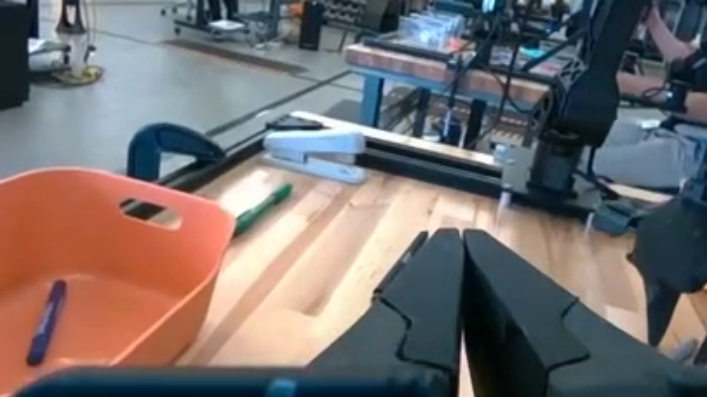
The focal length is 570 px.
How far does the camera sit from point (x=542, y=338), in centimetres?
It's 6.3 cm away.
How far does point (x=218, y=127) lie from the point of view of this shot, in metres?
Maybe 3.427 m.
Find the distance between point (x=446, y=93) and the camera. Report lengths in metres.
1.709 m.
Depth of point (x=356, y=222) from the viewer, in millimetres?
Point (x=356, y=222) sits about 580 mm away.
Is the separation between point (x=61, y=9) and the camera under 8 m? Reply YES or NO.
YES
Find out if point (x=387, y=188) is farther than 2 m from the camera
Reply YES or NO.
NO
